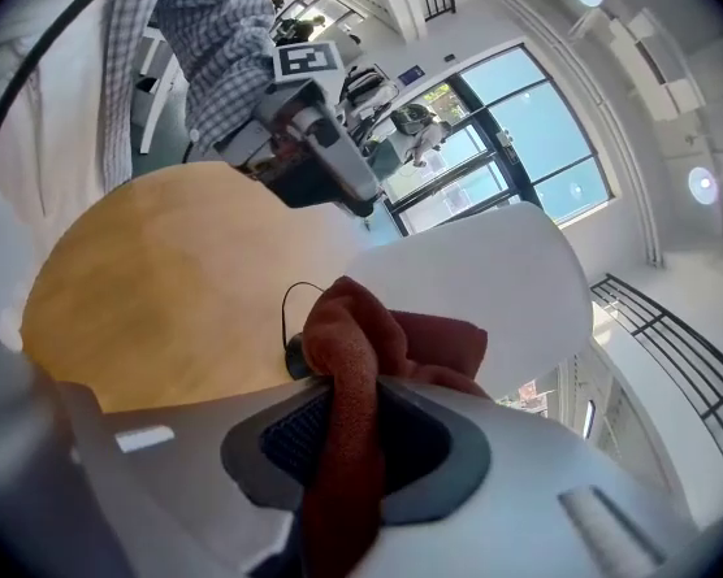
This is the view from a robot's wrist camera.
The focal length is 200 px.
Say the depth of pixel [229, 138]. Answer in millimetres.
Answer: About 135 millimetres.
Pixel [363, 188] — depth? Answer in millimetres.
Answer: I'd say 158 millimetres.
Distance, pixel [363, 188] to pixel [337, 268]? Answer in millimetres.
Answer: I get 367 millimetres.
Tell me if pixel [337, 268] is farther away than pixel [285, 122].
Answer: yes
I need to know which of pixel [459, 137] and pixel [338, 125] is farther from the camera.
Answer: Looks like pixel [459, 137].
